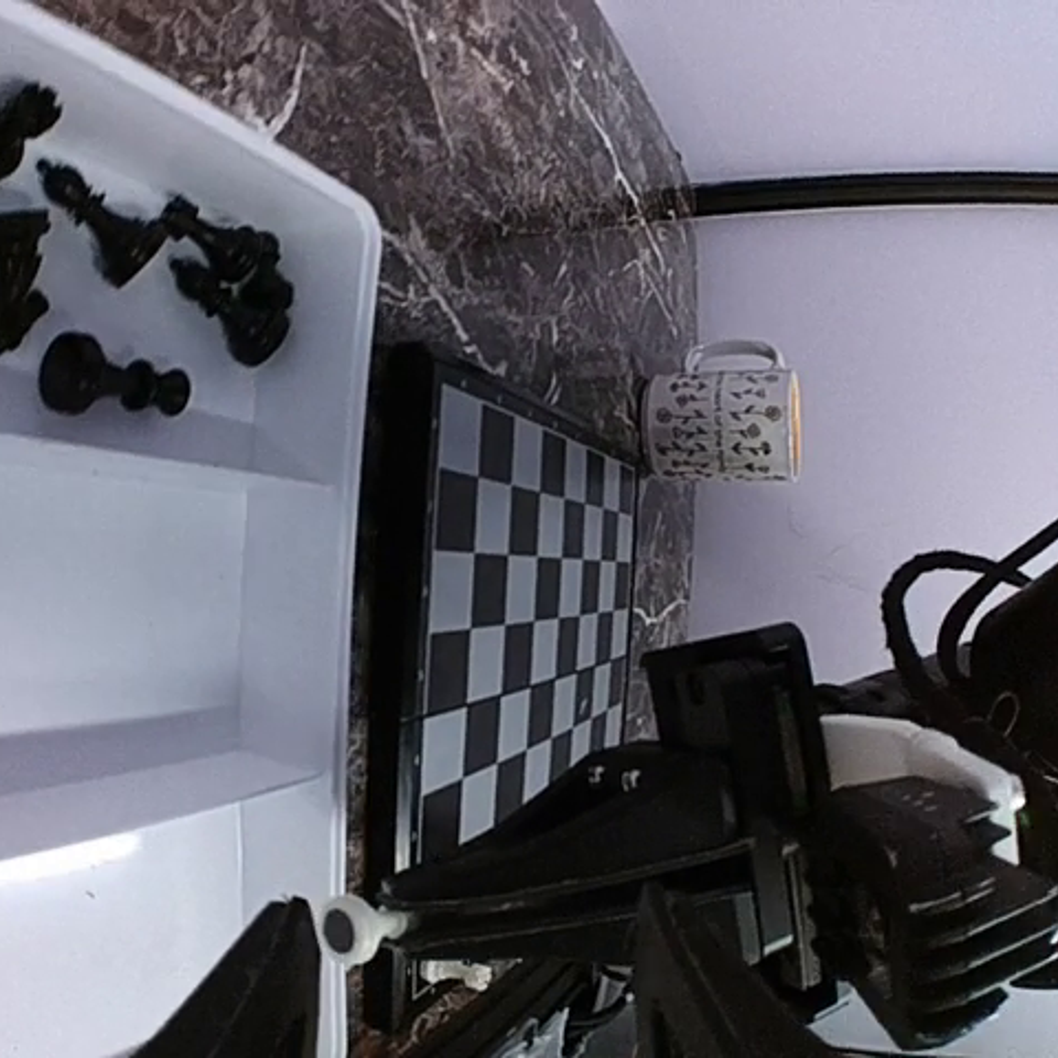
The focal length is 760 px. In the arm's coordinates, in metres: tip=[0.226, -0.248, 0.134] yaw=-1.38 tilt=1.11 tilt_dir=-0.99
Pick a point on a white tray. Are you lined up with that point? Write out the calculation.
White tray: pixel (60, 629)
Going straight down, the gripper lands at: (17, 757)
Error right in the picture: about 0.016 m
Error up in the picture: about 0.029 m
Picture right, in the arm's axes = (cos(yaw), sin(yaw)) = (cos(-1.38), sin(-1.38)) = (0.190, -0.982)
Picture up, in the arm's axes = (-sin(yaw), cos(yaw)) = (0.982, 0.190)
Move = error right * picture right + error up * picture up = 0.016 * (0.190, -0.982) + 0.029 * (0.982, 0.190) = (0.032, -0.010) m
Goal = tip + move = (0.226, -0.248) + (0.032, -0.010) = (0.258, -0.258) m
Length of the move = sqrt(0.032^2 + (-0.010)^2) = 0.034 m
Lined up (within 0.02 m)? 0.034 >= 0.02, so no
